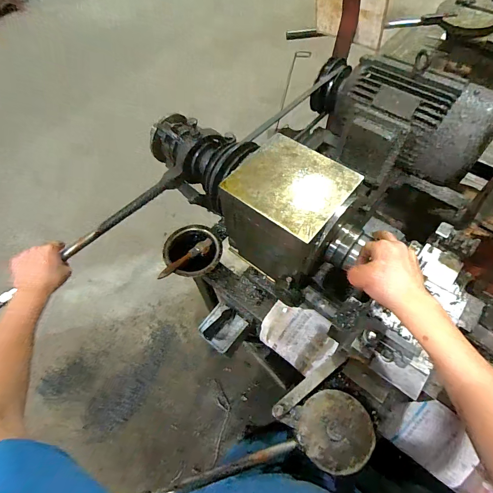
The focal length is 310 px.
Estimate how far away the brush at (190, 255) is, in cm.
71.4
